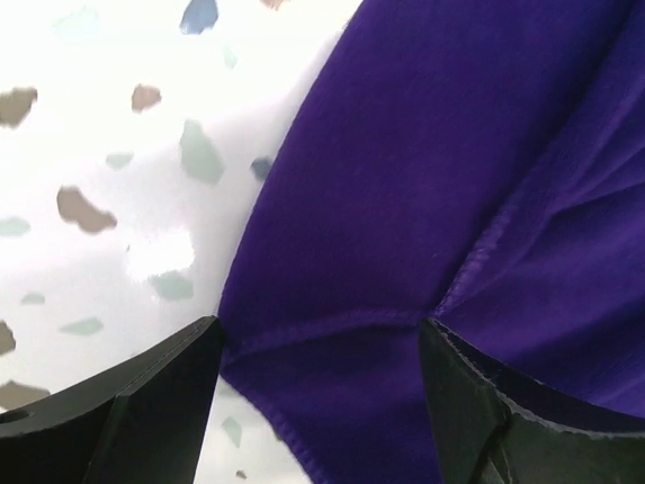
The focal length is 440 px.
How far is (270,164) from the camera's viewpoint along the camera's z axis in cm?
14.7

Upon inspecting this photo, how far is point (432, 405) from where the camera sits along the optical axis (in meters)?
0.124

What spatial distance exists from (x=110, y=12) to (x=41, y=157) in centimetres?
4.9

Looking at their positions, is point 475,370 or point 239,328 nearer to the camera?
point 475,370

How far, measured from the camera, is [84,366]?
0.165m

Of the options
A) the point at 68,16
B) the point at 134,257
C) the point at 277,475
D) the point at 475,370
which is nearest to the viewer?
the point at 475,370

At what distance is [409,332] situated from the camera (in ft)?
0.550

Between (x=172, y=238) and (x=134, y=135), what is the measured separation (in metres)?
0.035

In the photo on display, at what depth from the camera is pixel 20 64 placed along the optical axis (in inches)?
5.26

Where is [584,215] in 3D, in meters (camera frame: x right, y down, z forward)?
(0.096, -0.010, 0.156)

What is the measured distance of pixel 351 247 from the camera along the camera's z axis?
0.508 ft

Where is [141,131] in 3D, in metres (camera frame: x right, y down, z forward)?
(-0.057, -0.035, 0.141)

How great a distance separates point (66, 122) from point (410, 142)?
0.109 meters

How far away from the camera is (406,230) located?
0.156m

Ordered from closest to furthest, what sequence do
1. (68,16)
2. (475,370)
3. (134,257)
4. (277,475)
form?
(475,370) → (68,16) → (134,257) → (277,475)

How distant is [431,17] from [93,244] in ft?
0.434

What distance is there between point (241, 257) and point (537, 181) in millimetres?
107

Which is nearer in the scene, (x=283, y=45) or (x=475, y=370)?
(x=475, y=370)

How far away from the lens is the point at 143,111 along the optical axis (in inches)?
5.49

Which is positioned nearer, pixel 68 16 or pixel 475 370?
pixel 475 370

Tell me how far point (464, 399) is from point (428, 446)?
95 millimetres

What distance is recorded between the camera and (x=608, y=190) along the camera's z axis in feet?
0.504

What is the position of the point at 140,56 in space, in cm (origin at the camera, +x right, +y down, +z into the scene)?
(-5.5, -5.6, 13.5)
